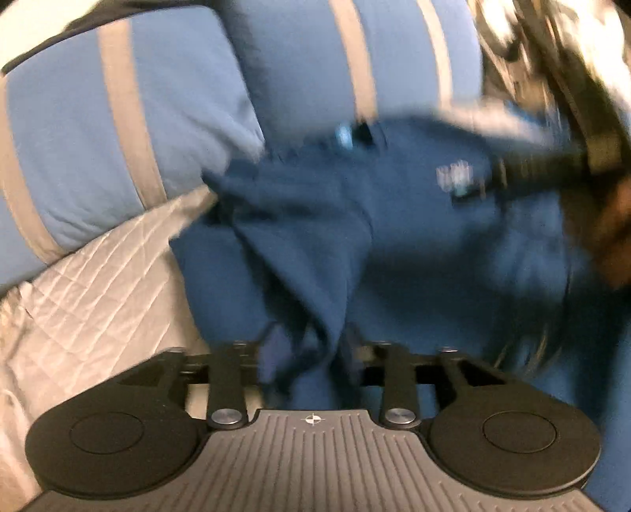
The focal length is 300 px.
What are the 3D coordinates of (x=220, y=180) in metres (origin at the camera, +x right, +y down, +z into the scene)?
(-0.116, -0.099, 0.337)

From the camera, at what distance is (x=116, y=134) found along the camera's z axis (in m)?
0.302

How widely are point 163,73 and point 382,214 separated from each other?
0.364m

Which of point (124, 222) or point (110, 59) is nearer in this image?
point (110, 59)

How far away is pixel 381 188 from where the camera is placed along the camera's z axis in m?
0.343

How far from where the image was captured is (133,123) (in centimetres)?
31.0

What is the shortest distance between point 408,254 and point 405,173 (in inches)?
6.34

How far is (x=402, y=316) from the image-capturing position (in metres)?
0.224

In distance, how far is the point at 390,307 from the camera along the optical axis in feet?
0.760

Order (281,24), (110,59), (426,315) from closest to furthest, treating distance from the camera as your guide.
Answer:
(426,315)
(110,59)
(281,24)

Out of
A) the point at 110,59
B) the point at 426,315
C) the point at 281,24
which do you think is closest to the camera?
the point at 426,315

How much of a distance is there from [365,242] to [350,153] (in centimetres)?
21.2

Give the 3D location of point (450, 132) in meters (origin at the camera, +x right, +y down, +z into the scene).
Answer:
(0.234, -0.218, 0.417)

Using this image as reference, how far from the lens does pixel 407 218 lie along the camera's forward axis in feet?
0.978

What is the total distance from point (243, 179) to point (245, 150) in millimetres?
124

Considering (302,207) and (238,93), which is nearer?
(302,207)

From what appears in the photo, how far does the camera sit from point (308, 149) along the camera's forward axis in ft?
1.357

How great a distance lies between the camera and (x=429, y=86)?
509mm

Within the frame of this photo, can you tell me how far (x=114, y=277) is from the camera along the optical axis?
303 millimetres

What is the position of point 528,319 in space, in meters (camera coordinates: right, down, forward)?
(0.180, 0.050, 0.189)

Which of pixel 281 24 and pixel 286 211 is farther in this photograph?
pixel 281 24

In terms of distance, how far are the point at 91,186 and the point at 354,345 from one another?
41.3 cm

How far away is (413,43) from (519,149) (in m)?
0.313
